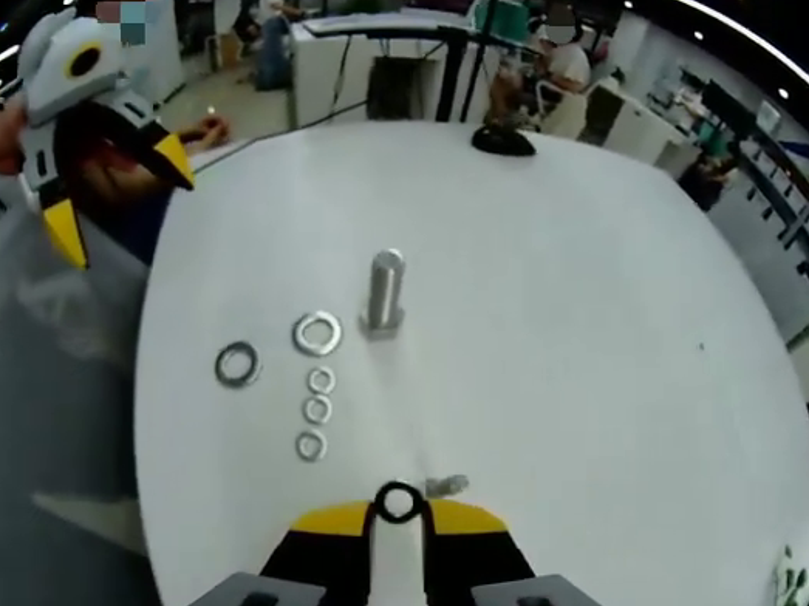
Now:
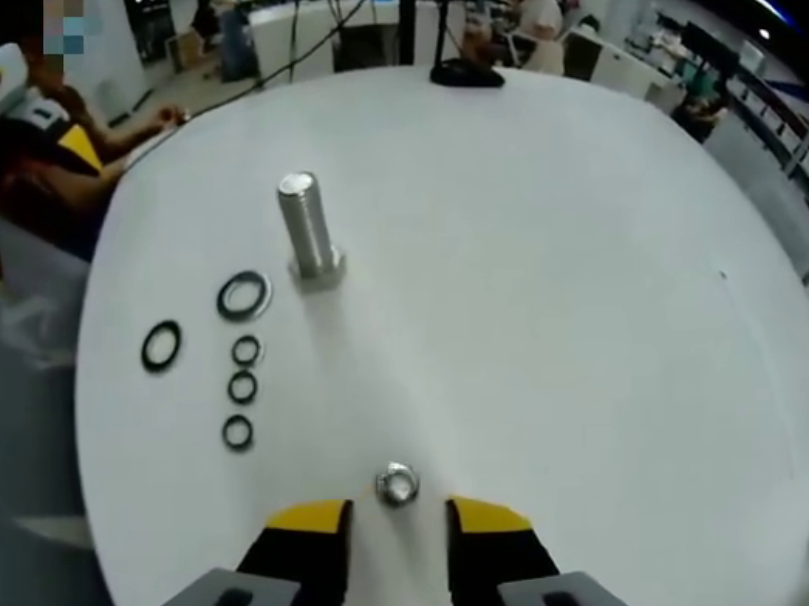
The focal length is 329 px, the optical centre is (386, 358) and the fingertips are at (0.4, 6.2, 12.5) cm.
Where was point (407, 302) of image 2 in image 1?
[450, 357]
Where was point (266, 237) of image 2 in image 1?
[335, 283]
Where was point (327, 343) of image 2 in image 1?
[390, 383]
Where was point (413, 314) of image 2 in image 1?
[454, 367]
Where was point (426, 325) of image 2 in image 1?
[463, 376]
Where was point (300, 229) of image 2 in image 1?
[381, 294]
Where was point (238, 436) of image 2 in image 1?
[310, 449]
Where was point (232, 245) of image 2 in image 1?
[305, 285]
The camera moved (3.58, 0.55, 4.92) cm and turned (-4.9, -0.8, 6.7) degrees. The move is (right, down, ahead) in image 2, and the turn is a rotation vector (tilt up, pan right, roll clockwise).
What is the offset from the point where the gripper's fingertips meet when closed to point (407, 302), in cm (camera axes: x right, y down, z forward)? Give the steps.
Same point in image 1: (450, 357)
Lens distortion: small
Corrected for the turn = (450, 357) rotated by (4.9, 0.8, -6.7) degrees = (453, 321)
Disparity in x = 453 - 407 = 46 px
Pixels from centre = 453 - 386 = 67 px
Depth = (focal length × move right - pixels from centre × move ahead) / disparity = (329 × 3.58 - 67 × 4.92) / 46 = (1177.82 - 329.64) / 46 = 848.18 / 46 = 18.4 cm
Right of the camera = (x - centre x) × depth / focal length = (407 - 386) × 18.4 / 329 = 1.2 cm
Down from the camera = (y - centre y) × depth / focal length = (302 - 358) × 18.4 / 329 = -3.1 cm
From the fingertips = (right, down, depth) - fingertips = (1.2, -3.1, 18.4) - (0.4, 6.2, 12.5) = (0.8, -9.3, 5.9) cm
Would the fingertips close on that exact spot? no
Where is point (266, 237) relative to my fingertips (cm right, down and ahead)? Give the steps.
Same point in image 1: (335, 283)
Lens distortion: too large to triangulate
Depth ≈ 20.0 cm
Right of the camera ≈ -8.0 cm
Down from the camera ≈ -8.1 cm
From the fingertips = (right, down, depth) - fingertips = (-8.0, -8.1, 20.0) - (0.4, 6.2, 12.5) = (-8.4, -14.3, 7.5) cm
Would the fingertips close on that exact spot? no
